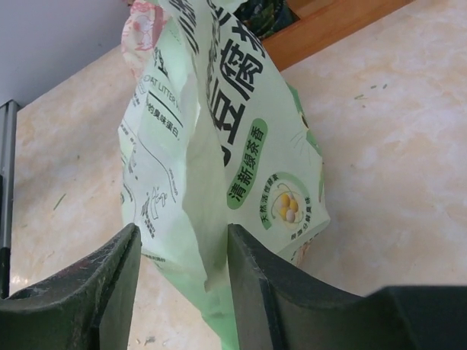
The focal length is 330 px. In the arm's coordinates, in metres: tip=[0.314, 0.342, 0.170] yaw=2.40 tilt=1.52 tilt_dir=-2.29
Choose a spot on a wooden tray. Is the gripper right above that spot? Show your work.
Wooden tray: pixel (332, 18)
Spot straight below the gripper: (185, 230)
Error right in the image ≈ 0.129 m
Error up in the image ≈ 0.293 m
Image right, in the arm's axes = (cos(yaw), sin(yaw)) = (cos(2.40), sin(2.40)) = (-0.737, 0.675)
Image up, in the arm's axes = (-sin(yaw), cos(yaw)) = (-0.675, -0.737)
Move = error right × image right + error up × image up = 0.129 × (-0.737, 0.675) + 0.293 × (-0.675, -0.737) = (-0.293, -0.129) m
Target = tip + move = (0.314, 0.342) + (-0.293, -0.129) = (0.021, 0.213) m
Distance to move = √((-0.293)² + (-0.129)²) = 0.320 m
Lined up (within 0.02 m)? 0.320 ≥ 0.02, so no
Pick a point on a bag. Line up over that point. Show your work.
Bag: pixel (222, 158)
Spot straight below the gripper: (185, 230)
Error right in the image ≈ 0.023 m
Error up in the image ≈ 0.024 m
Image right, in the arm's axes = (cos(yaw), sin(yaw)) = (cos(2.40), sin(2.40)) = (-0.737, 0.675)
Image up, in the arm's axes = (-sin(yaw), cos(yaw)) = (-0.675, -0.737)
Move = error right × image right + error up × image up = 0.023 × (-0.737, 0.675) + 0.024 × (-0.675, -0.737) = (-0.033, -0.002) m
Target = tip + move = (0.314, 0.342) + (-0.033, -0.002) = (0.281, 0.340) m
Distance to move = √((-0.033)² + (-0.002)²) = 0.033 m
Lined up to begin with (within 0.02 m)? 0.033 ≥ 0.02, so no
